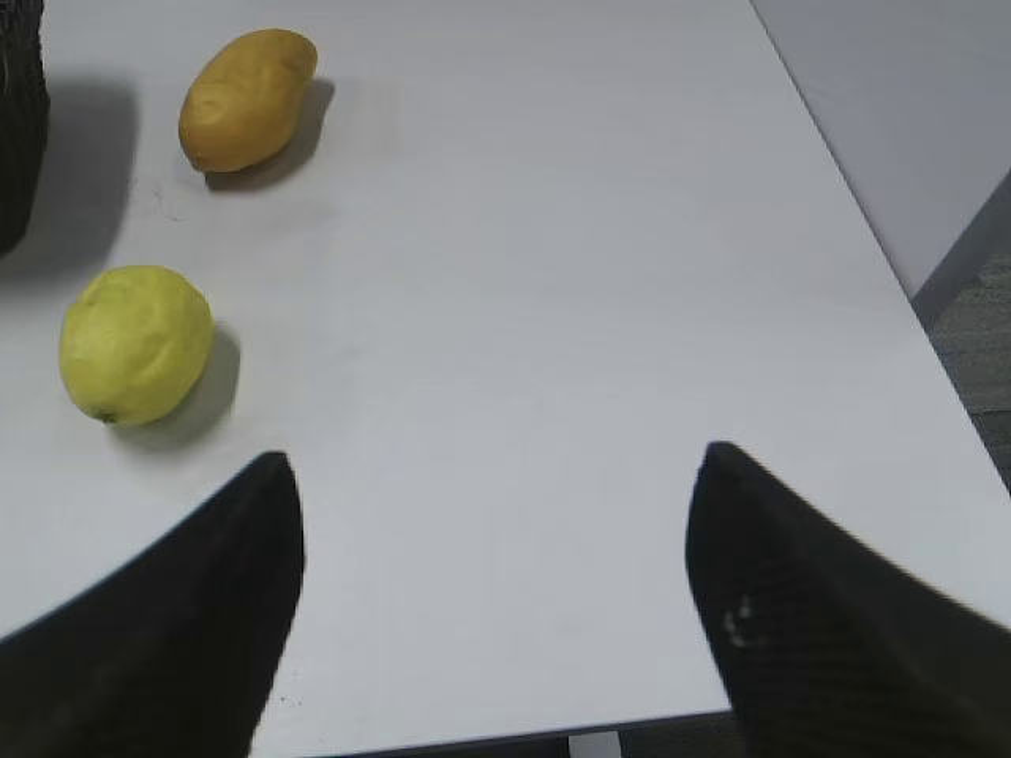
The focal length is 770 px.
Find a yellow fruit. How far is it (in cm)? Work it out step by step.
Pixel: (138, 330)
Endpoints: (137, 266), (137, 424)
Span in the image = 424 - 266 = 158 px
Real span ~ 7.2 cm
Depth = focal length * real span / span in the image = 770 * 7.2 / 158 = 35.1 cm
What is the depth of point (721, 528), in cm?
10.6
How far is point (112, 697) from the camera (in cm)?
6.5
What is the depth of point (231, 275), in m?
0.420
